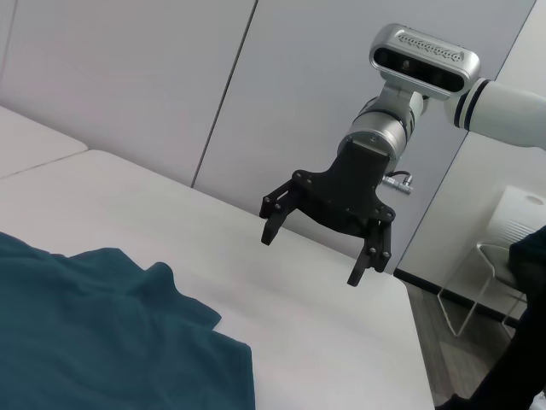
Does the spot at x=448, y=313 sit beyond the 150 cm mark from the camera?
Yep
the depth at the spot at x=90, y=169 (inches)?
The camera is 31.7 in from the spot at x=90, y=169.
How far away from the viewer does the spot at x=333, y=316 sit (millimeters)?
It's about 662 mm away.
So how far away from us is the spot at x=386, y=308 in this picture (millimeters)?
Roughly 745 mm.
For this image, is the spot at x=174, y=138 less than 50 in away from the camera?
Yep
